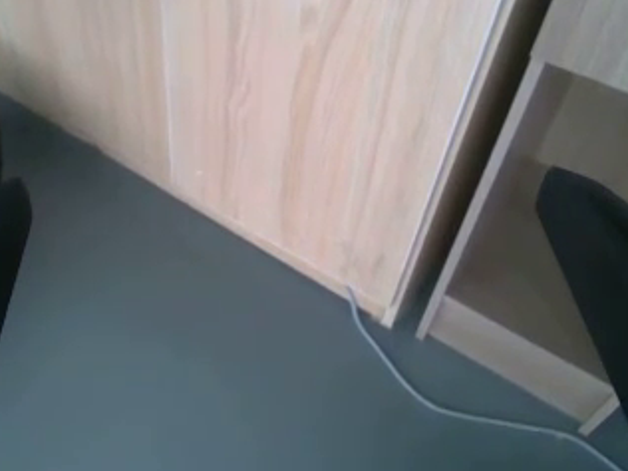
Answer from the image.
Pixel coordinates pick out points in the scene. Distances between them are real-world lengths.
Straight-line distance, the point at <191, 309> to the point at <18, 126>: 50 cm.
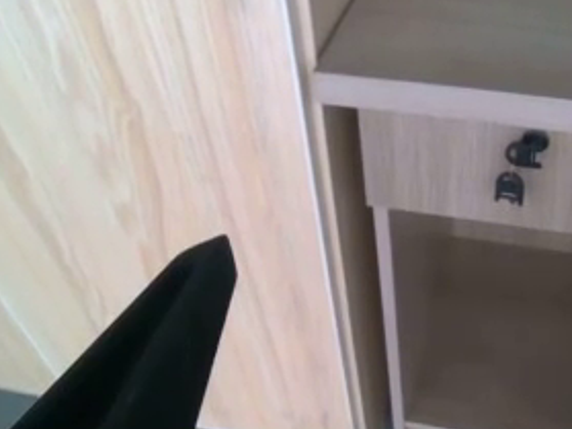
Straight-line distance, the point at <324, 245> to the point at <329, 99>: 16 cm.
